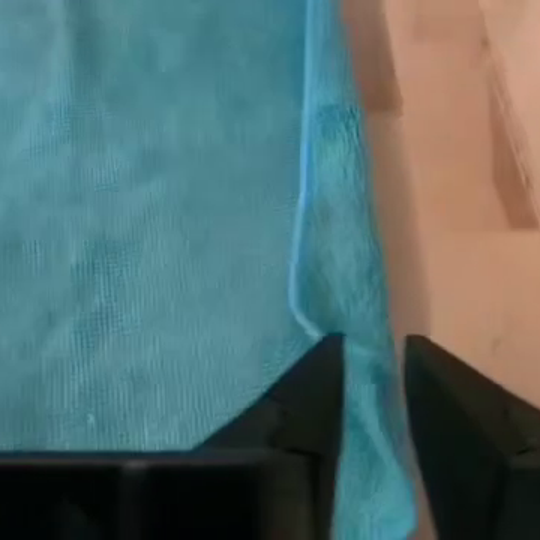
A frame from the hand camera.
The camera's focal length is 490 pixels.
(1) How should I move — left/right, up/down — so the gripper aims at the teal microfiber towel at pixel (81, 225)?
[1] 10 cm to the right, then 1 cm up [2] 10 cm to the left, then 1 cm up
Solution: 2
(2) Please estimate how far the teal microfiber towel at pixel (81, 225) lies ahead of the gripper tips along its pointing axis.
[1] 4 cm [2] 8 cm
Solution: 2
